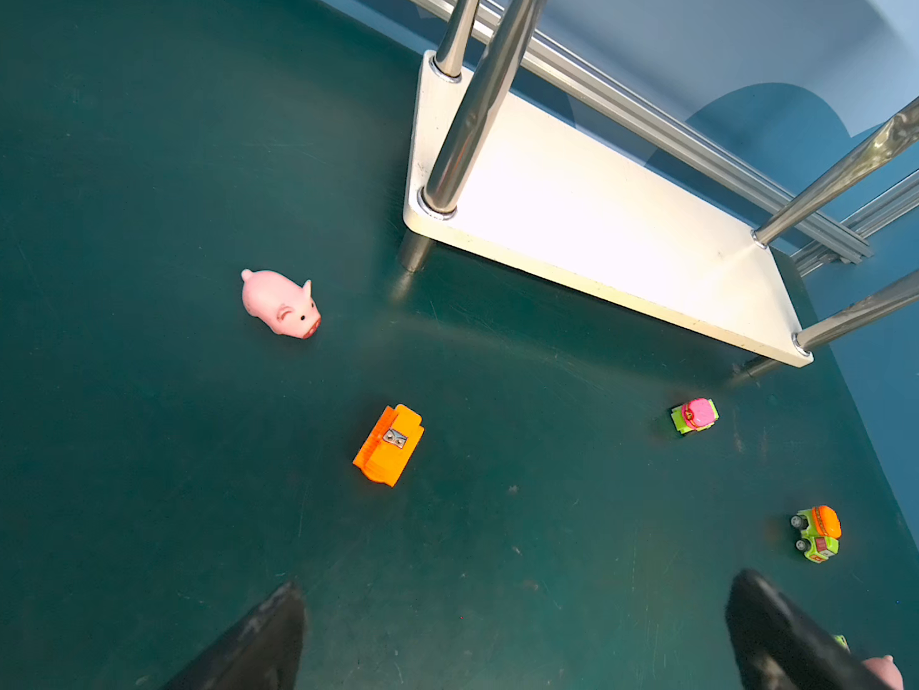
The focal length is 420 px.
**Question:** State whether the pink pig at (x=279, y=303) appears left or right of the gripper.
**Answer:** left

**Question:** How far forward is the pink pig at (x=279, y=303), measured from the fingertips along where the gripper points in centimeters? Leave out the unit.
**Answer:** 18.5

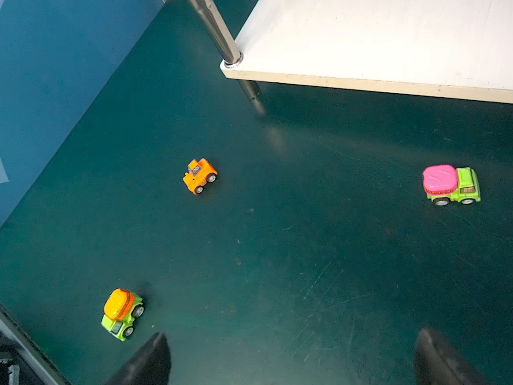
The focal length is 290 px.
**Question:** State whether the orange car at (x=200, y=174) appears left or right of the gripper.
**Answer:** left

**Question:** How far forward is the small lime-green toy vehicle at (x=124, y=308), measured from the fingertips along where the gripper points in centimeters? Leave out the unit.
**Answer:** 18.1

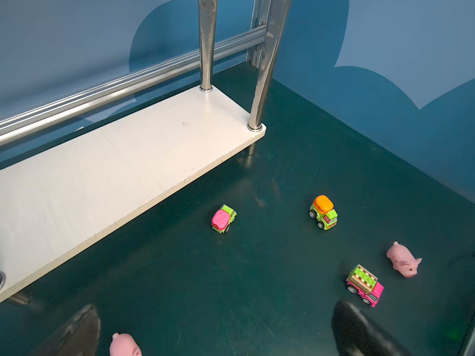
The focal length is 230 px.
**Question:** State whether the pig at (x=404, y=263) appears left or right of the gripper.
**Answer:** right

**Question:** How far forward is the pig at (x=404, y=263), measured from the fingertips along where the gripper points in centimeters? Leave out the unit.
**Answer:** 20.9

